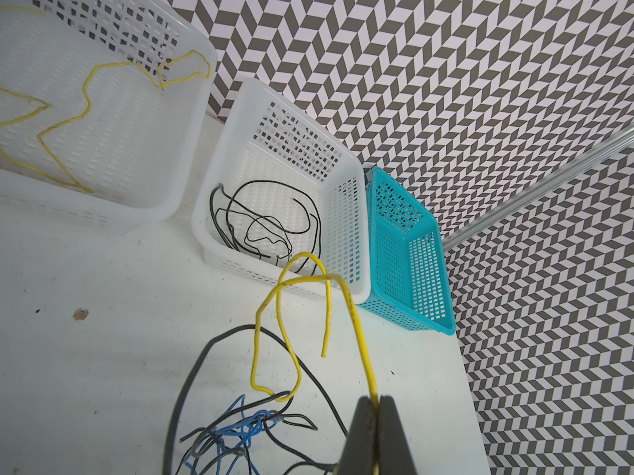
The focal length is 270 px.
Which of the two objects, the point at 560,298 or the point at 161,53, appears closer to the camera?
the point at 161,53

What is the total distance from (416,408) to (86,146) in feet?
2.216

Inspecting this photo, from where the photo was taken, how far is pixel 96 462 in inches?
10.55

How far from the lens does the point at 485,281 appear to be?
0.751 meters

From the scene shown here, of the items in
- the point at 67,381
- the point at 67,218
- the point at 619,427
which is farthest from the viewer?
the point at 619,427

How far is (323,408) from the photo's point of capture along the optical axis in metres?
0.411

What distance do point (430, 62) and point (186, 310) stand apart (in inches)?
22.23

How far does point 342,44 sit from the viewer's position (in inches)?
19.35

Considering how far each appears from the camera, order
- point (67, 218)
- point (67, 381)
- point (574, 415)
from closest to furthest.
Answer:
point (67, 381), point (67, 218), point (574, 415)

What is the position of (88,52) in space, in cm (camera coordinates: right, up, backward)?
(-32.3, 24.8, -48.2)

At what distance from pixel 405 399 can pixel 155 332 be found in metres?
0.451

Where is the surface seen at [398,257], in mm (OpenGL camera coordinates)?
(236, -54, -724)

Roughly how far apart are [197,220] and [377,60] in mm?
418

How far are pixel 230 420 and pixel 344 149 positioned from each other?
501 mm

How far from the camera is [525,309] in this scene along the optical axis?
63.0 cm

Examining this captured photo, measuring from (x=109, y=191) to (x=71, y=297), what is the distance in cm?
13.6

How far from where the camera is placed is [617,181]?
1.778ft

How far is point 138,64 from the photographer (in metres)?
0.512

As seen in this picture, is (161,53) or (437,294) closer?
(161,53)

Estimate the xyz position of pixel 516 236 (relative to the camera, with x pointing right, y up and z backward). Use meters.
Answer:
(0.603, 0.007, -0.713)

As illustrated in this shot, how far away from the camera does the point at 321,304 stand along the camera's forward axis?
51.2 centimetres

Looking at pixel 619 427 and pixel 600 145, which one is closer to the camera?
pixel 619 427

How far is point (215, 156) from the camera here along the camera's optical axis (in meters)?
0.387
